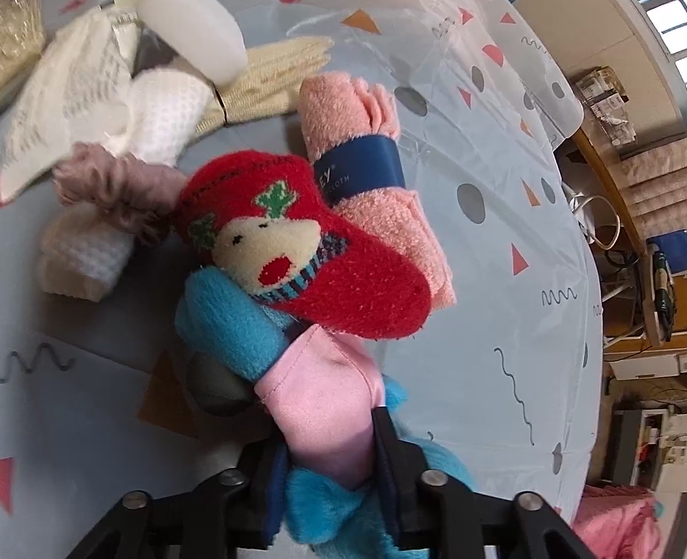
Query: Depth comparison between point (262,489) and point (468,175): which is farther?
Result: Point (468,175)
Query: Depth of point (482,79) from the viewer, in m?
Result: 0.286m
Query: Would point (421,251) be farther from the viewpoint than point (593,354)? Yes or no?
Result: No
Query: Need depth of point (527,260) from the camera. Give it in m.
Result: 0.241m
Query: Please tell me the depth of point (84,449) as seen from the camera. Give it in m.
Result: 0.081m
Query: Report the point-to-point distance between point (482,79) and point (421,251). Give it in m.
Result: 0.297m
